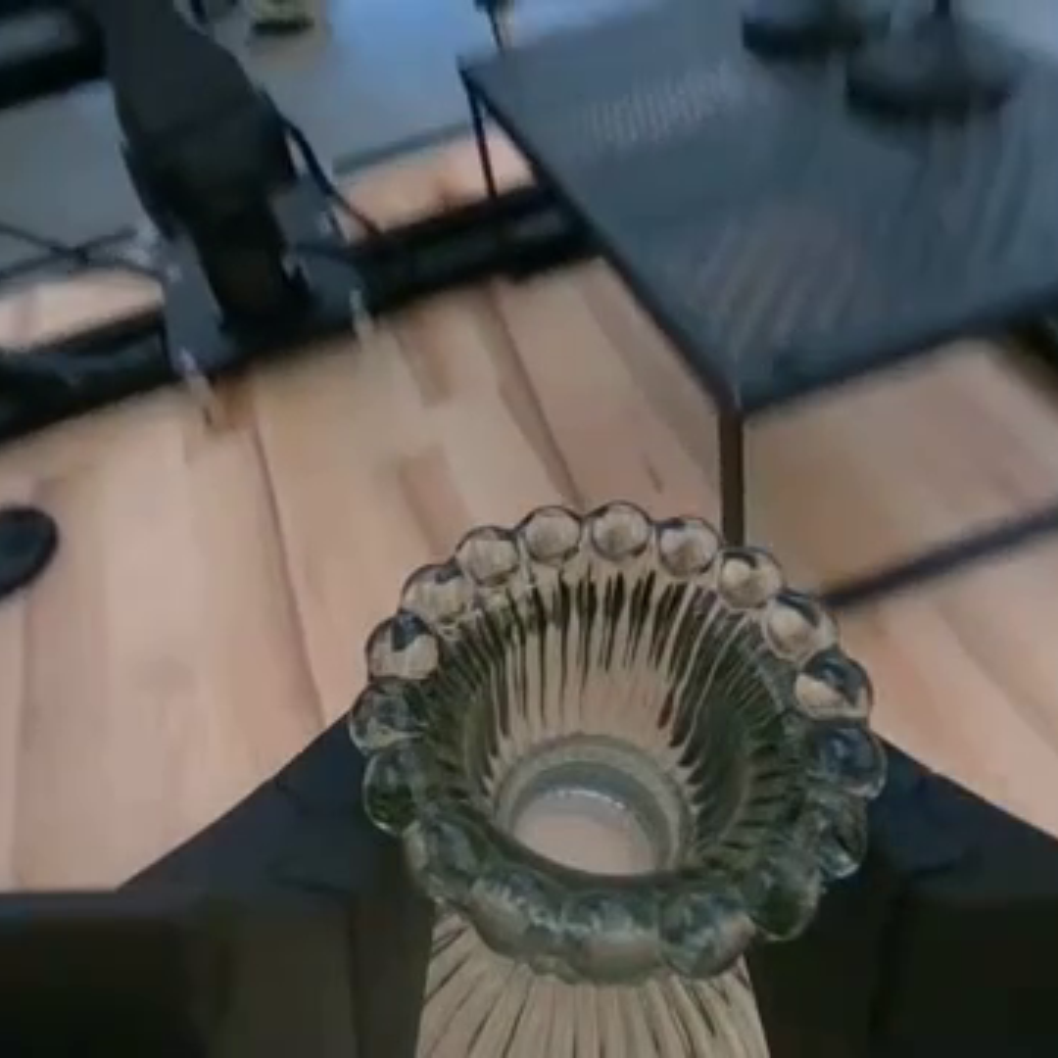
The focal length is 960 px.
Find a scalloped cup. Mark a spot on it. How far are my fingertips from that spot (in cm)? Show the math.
Where the fingertips would meet: at (575, 696), depth ≈ 10.9 cm
Scalloped cup: at (618, 745), depth ≈ 8.6 cm
Forward = object depth − fingertip depth = 8.6 − 10.9 = -2.3 cm
Right of the fingertips ≈ 0.2 cm
Down from the fingertips ≈ 0.1 cm
Distance = √(forward² + right² + down²) = √((-2.3)² + 0.2² + 0.1²) = 2.3 cm
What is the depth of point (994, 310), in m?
0.305
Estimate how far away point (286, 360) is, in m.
0.594
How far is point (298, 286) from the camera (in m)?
0.587
